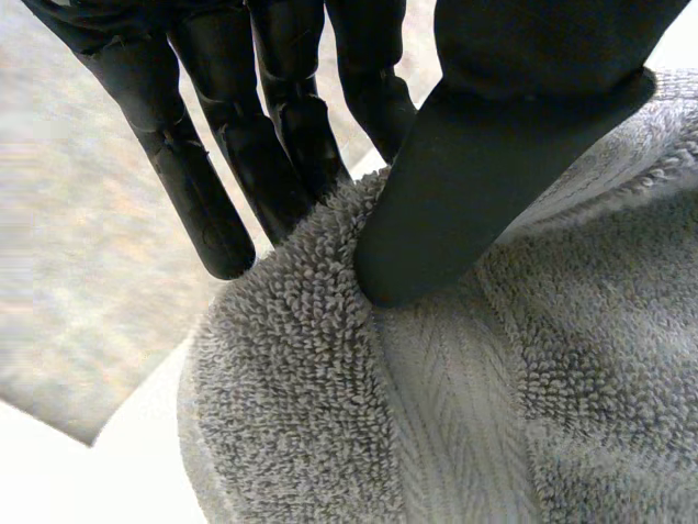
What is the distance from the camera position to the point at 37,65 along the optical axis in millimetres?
505

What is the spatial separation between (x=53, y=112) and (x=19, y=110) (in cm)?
3.3

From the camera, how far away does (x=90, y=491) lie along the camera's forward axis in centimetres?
51.8

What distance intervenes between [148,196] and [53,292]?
0.176m

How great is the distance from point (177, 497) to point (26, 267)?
1.141ft

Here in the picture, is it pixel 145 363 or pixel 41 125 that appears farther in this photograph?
pixel 145 363

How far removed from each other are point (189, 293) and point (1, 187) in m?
0.260

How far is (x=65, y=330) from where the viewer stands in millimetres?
579

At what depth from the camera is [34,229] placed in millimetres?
538

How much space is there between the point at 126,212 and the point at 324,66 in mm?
365

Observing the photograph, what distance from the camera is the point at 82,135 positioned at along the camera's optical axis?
0.540m

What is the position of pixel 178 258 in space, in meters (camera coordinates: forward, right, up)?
(0.628, -0.249, 0.005)

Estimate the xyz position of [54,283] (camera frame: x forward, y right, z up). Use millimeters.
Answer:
(560, -386, -29)

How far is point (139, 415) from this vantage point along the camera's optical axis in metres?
0.578

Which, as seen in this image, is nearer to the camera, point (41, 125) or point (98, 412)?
point (41, 125)

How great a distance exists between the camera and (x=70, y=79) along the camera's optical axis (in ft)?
1.714

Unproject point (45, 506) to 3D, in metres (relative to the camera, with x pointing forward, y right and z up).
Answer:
(0.467, -0.332, -0.268)

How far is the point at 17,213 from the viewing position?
0.526 meters

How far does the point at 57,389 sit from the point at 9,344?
0.088 m

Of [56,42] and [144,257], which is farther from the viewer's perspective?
[144,257]

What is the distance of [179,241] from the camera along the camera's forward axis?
623mm
